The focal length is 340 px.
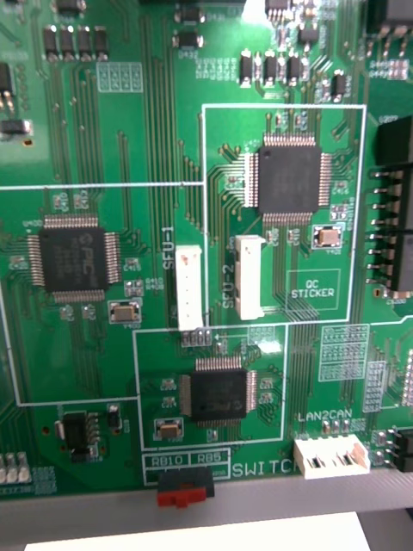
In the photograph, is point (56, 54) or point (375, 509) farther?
point (375, 509)

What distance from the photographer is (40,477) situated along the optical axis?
6.2cm

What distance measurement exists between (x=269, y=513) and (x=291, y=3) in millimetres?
89

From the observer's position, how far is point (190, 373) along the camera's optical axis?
0.193ft

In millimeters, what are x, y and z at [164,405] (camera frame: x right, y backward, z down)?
(-7, -60, 23)

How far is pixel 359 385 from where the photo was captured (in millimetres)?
63

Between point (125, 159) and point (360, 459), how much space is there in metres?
0.066

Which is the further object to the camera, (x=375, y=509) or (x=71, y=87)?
(x=375, y=509)

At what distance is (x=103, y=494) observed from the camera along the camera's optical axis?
0.064 metres

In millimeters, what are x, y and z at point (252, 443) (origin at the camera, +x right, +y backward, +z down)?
(10, -64, 32)

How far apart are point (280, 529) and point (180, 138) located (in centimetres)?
27.1

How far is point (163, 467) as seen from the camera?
0.208 ft

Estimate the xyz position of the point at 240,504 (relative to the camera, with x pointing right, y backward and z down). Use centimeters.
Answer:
(0.8, -6.7, 4.6)

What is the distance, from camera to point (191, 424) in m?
0.062

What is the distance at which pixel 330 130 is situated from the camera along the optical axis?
51 millimetres

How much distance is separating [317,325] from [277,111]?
35mm

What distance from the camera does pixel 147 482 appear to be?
64 millimetres

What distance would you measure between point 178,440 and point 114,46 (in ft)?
0.212

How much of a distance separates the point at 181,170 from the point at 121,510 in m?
0.064

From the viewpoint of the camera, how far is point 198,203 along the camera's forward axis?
0.052 metres
